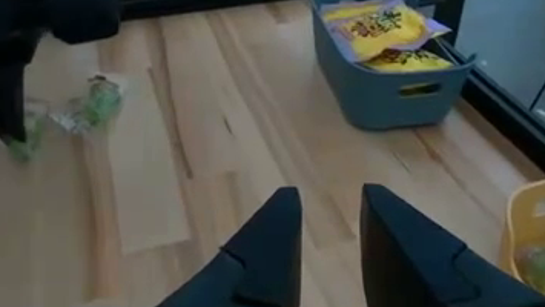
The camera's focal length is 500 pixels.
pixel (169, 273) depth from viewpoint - 29.0 centimetres
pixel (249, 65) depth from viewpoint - 46.2 centimetres
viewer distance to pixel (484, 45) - 220.1 centimetres
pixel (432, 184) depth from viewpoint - 34.8 centimetres
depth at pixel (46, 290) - 28.0 centimetres
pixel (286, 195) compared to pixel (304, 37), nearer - pixel (286, 195)
